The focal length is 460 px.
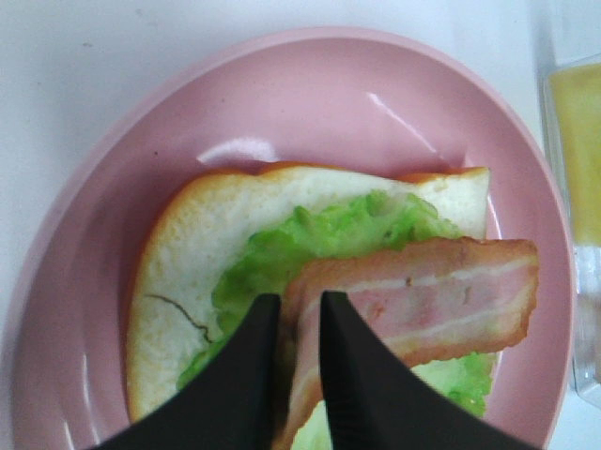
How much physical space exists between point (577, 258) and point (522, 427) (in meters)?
0.090

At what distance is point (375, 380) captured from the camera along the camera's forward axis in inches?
3.06

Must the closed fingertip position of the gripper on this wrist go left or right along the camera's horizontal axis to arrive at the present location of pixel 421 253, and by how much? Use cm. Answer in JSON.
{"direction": "right", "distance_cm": 4.1}

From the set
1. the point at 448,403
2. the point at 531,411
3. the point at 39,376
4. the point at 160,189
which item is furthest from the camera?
the point at 531,411

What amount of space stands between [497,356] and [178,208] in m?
0.160

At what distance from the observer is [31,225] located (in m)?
0.134

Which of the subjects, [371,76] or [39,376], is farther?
[371,76]

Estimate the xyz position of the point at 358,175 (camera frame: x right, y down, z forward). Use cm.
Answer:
(2.0, -1.0, 15.6)

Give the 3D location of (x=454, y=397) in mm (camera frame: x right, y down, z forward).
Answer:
(57, 71, 173)

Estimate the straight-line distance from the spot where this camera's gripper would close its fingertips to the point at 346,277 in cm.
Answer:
2.8

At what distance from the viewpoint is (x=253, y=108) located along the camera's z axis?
14.8cm

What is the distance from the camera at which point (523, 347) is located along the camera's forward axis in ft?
0.682

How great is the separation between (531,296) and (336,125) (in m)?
0.098

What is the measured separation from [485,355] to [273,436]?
0.107m

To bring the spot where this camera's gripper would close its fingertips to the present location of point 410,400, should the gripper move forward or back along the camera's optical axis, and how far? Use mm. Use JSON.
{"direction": "back", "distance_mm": 49}

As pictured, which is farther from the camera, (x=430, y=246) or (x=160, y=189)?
(x=430, y=246)

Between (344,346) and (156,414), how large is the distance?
3.7 cm

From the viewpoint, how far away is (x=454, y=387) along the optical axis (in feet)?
0.566

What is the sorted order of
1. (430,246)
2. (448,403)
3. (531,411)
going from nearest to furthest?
(448,403), (430,246), (531,411)

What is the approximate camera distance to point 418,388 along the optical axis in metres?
0.076

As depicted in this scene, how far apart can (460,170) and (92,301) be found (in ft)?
0.461

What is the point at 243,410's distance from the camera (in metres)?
0.069

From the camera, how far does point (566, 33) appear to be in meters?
0.236

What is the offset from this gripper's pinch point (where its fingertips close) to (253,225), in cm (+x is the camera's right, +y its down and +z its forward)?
(-1.3, -2.5, 1.6)

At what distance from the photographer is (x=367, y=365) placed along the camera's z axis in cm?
8.3

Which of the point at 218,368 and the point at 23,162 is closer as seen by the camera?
the point at 218,368

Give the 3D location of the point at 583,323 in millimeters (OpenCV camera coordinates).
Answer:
(147, 62, 241)
